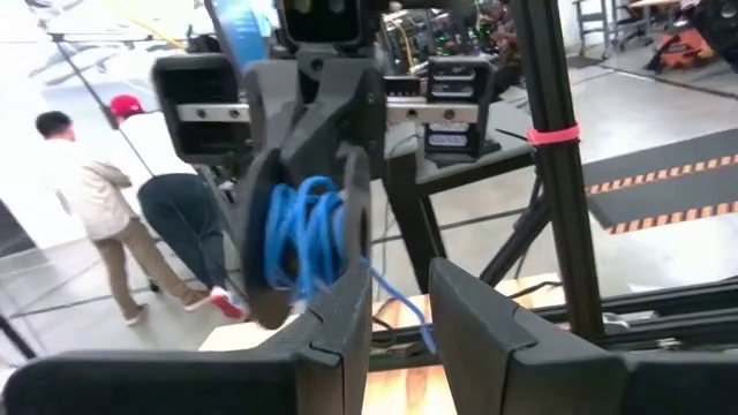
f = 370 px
which farther point (496, 196) vs point (712, 236) ... point (496, 196)
more distant: point (654, 143) or point (645, 190) ... point (654, 143)
point (150, 345) range from camera ... 2.44m
distance from camera to point (119, 249) ... 2.59m
